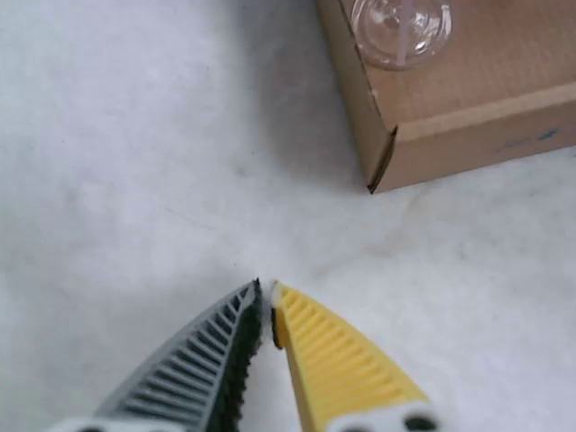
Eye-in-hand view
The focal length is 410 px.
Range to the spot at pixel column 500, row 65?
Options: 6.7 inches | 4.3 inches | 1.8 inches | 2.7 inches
6.7 inches
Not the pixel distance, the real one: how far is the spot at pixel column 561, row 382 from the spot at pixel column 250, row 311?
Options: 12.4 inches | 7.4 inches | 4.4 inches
4.4 inches
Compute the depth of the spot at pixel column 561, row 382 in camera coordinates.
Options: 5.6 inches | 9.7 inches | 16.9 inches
5.6 inches
